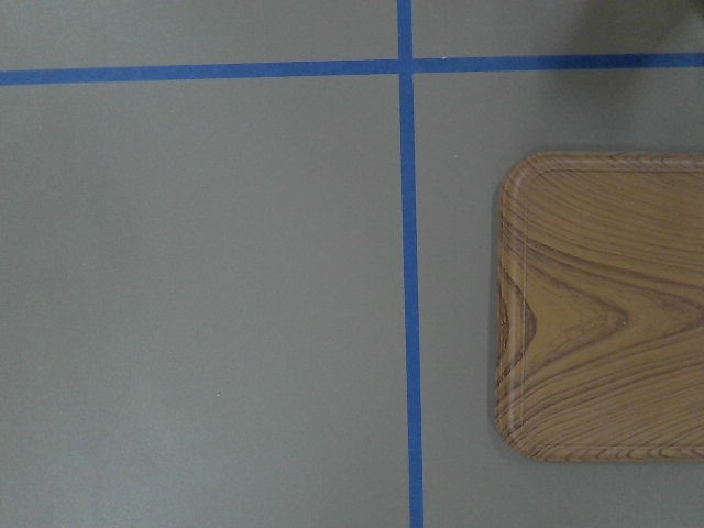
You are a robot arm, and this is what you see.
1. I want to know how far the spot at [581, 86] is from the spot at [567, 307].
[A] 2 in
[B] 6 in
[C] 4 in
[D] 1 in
B
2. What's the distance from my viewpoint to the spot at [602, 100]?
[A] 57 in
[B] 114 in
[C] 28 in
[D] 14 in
D
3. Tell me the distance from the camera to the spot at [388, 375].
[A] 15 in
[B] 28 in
A
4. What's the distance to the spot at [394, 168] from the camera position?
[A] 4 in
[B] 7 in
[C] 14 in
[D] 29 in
C
